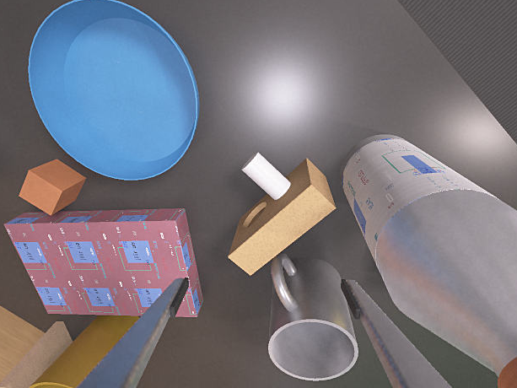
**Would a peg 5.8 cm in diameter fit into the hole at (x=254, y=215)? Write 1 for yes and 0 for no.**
0

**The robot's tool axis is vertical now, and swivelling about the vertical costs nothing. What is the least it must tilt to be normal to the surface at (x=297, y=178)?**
90 deg

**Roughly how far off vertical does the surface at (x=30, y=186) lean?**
90 deg

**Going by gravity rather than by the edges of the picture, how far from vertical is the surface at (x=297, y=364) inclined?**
0 deg

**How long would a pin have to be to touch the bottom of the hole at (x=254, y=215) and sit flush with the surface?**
0.5 cm

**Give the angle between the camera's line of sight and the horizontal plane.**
65 deg

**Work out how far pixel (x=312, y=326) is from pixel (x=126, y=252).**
20.6 cm

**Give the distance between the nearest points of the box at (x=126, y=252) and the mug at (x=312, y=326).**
8.3 cm

